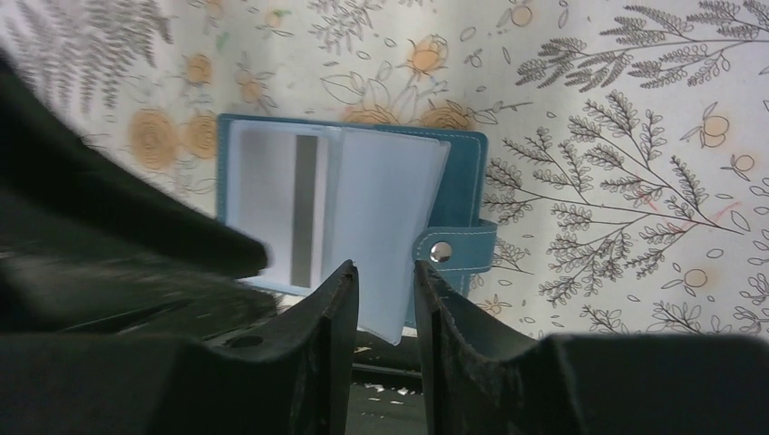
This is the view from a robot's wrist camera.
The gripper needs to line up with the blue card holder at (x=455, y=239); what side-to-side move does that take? 3 cm to the right
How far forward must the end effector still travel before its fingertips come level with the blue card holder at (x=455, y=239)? around 2 cm
